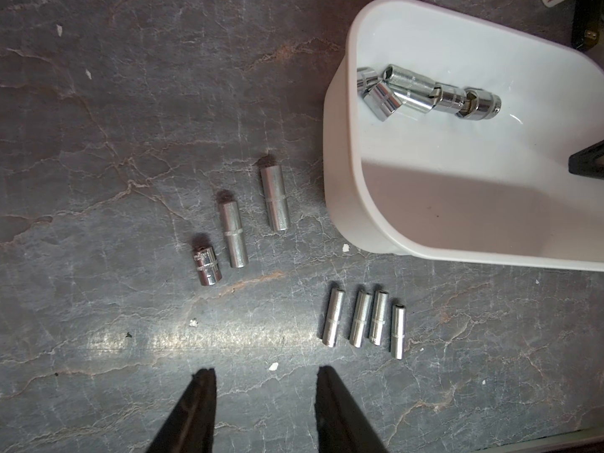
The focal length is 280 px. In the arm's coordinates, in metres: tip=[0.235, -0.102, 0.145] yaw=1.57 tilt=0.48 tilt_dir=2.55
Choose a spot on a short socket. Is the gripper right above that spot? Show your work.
Short socket: pixel (205, 257)
Spot straight below the gripper: (219, 280)
Error right in the picture ≈ -0.010 m
Error up in the picture ≈ 0.017 m
Picture right, in the arm's axes = (cos(yaw), sin(yaw)) = (cos(1.57), sin(1.57)) = (0.001, 1.000)
Picture up, in the arm's axes = (-sin(yaw), cos(yaw)) = (-1.000, 0.001)
Move = error right * picture right + error up * picture up = -0.010 * (0.001, 1.000) + 0.017 * (-1.000, 0.001) = (-0.017, -0.010) m
New position = tip + move = (0.235, -0.102) + (-0.017, -0.010) = (0.218, -0.112) m
Length of the move = sqrt((-0.017)^2 + (-0.010)^2) = 0.01972 m
Lined up (within 0.02 m)? 0.01972 < 0.02, so yes
